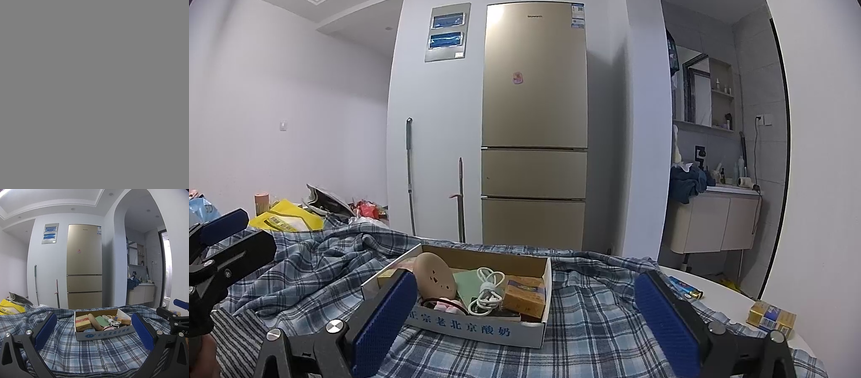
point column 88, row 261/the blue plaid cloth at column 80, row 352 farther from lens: point column 88, row 261
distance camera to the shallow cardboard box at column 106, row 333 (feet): 0.9
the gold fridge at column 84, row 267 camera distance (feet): 4.1
